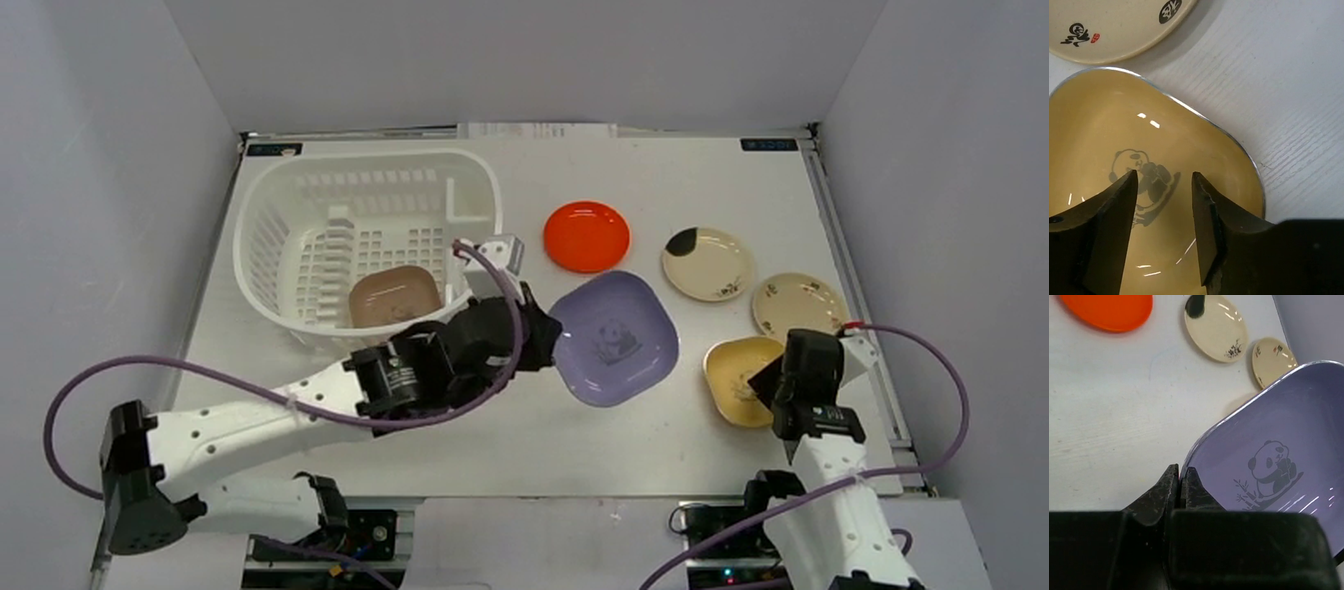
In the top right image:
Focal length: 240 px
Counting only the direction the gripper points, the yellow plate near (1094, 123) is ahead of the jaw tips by 0.04 m.
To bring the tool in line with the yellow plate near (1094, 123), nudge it left.
